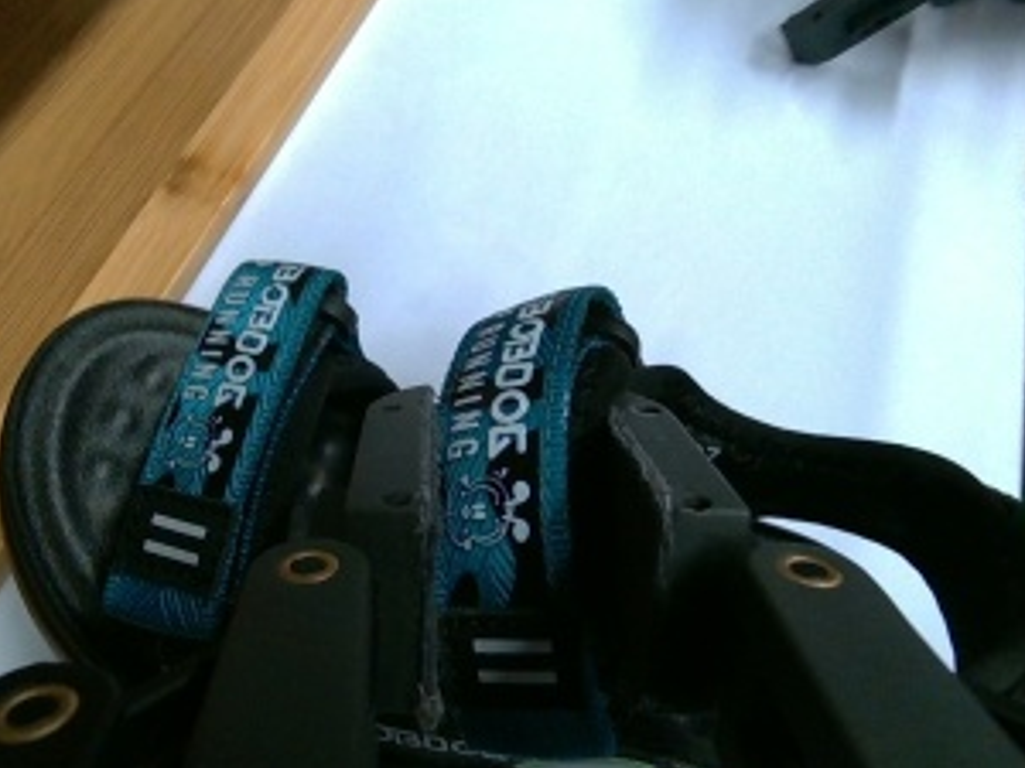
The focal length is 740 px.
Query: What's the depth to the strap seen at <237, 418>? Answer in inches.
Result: Close to 3.7 in.
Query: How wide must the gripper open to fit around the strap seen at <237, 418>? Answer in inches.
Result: Best guess: 0.7 in.
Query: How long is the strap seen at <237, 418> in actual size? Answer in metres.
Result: It measures roughly 0.052 m.
